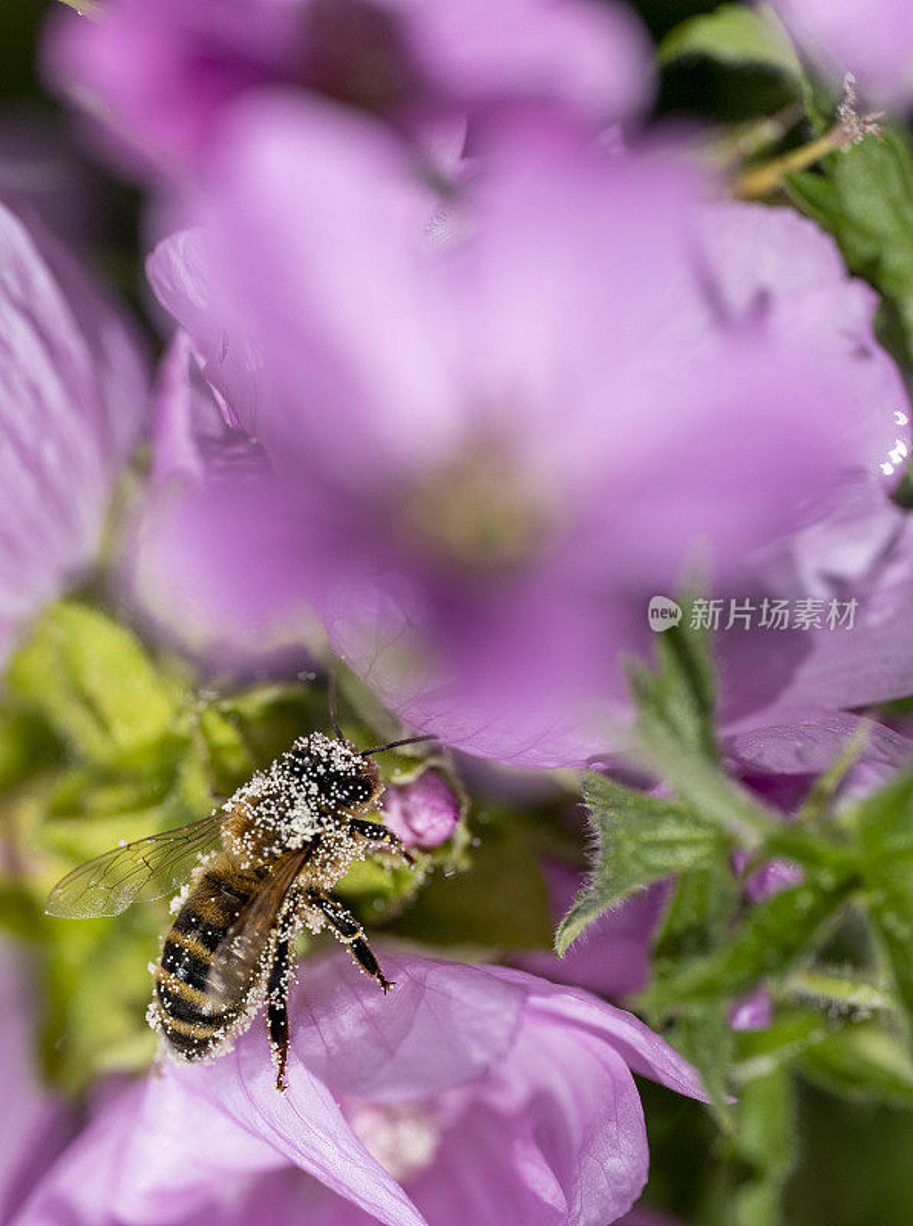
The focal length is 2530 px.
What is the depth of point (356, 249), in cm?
8.6
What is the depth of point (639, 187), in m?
0.086
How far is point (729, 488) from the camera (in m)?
0.085
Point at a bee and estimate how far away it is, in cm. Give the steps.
Position in the image: (245, 892)
Edge pixels: (147, 1015), (408, 739)
Size in the image = sqrt((408 - 147)^2 + (1015 - 739)^2) = 380 px
Physical size: about 1.4 cm
Depth = focal length * physical size / size in the image = 2530 * 1.4 / 380 = 9.3 cm
